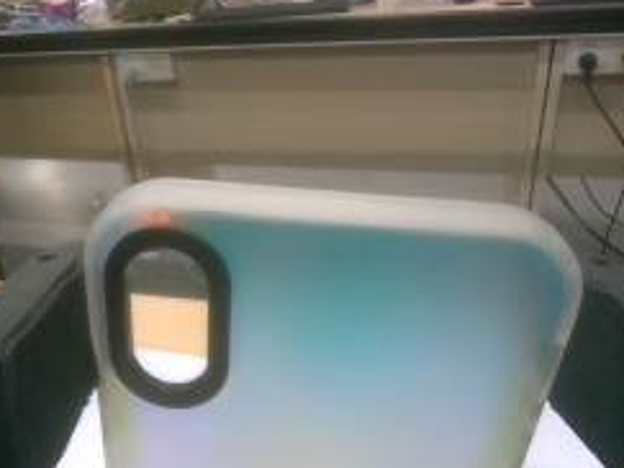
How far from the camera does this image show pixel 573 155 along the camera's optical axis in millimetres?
1464

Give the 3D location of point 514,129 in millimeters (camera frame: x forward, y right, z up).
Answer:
(1480, 515, 267)

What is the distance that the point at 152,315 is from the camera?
489 millimetres

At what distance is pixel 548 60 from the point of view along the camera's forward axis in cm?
137.0

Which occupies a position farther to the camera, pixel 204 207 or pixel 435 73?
pixel 435 73

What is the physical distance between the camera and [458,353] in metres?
0.082

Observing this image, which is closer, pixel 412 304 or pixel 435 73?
pixel 412 304

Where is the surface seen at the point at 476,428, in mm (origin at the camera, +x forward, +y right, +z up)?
(88, 25, -30)

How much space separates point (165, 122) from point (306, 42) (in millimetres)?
734

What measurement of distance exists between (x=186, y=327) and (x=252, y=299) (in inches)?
16.21

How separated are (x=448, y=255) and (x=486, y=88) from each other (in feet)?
4.846

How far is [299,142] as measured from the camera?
1613mm

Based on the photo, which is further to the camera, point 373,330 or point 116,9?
point 116,9

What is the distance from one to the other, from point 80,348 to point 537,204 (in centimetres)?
159.8

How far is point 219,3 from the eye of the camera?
1.685 m

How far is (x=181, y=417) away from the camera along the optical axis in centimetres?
8.6

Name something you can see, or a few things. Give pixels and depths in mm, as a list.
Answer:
- translucent phone case [335,374]: 83 mm

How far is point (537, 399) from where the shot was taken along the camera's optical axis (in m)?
0.086
